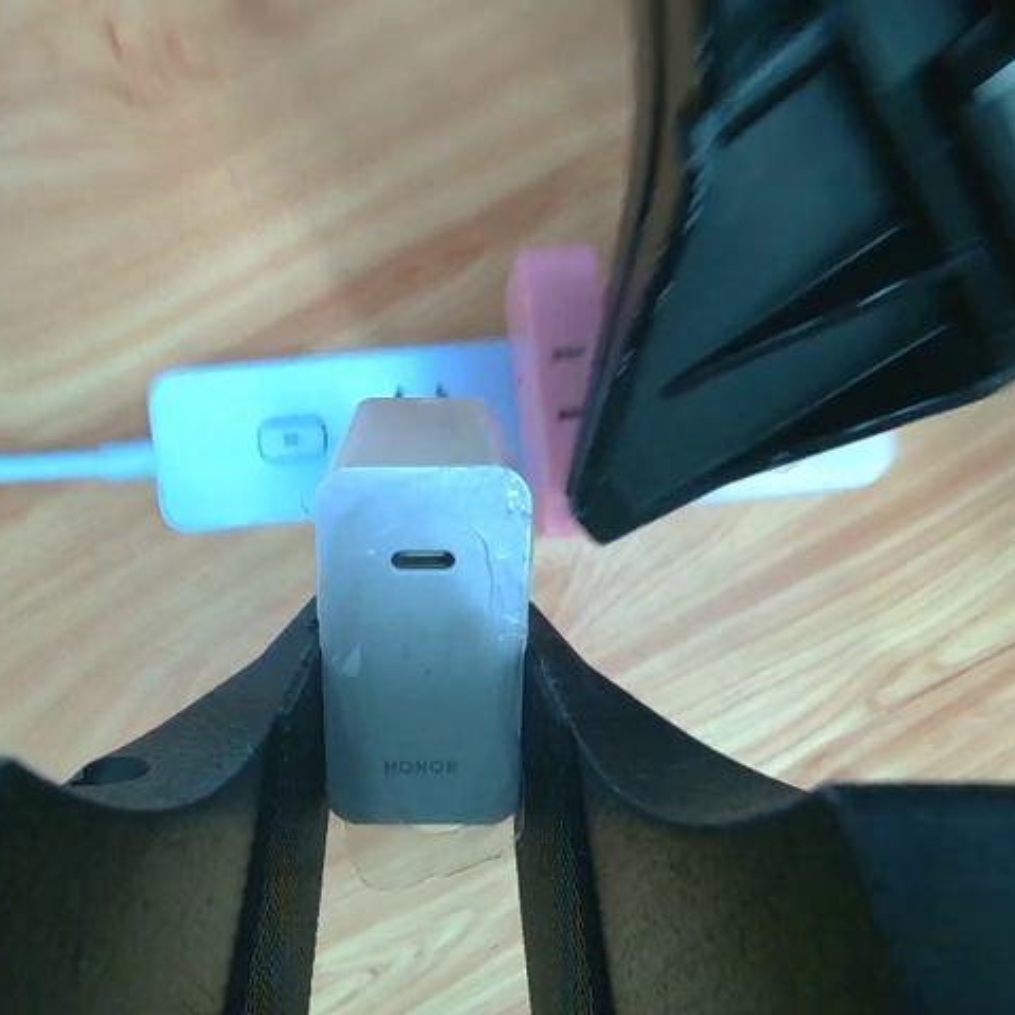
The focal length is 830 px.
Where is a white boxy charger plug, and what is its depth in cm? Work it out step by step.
Location: (423, 529)
Edges: (318, 611), (527, 611)
Size in pixels = 527 - 318 = 209 px
Actual size: about 2.8 cm
Depth = focal length * actual size / size in pixels = 830 * 2.8 / 209 = 11.1 cm
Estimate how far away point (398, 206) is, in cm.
25.4
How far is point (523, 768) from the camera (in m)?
0.119
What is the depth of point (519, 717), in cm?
11.7
